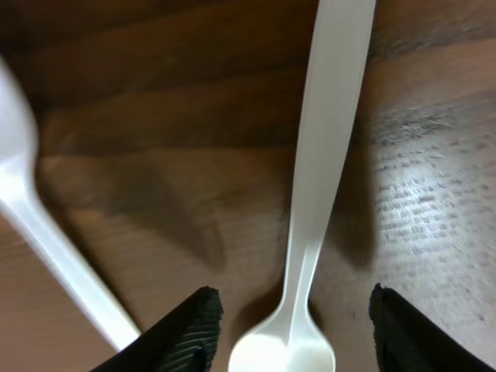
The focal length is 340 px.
Input: Operator question: how far should I jog the arm left/right and up/down to center on the white spoon @ 283,346?
Output: 0.1 in left; 1.0 in down
Input: the depth at the white spoon @ 283,346?
Output: About 4.4 in
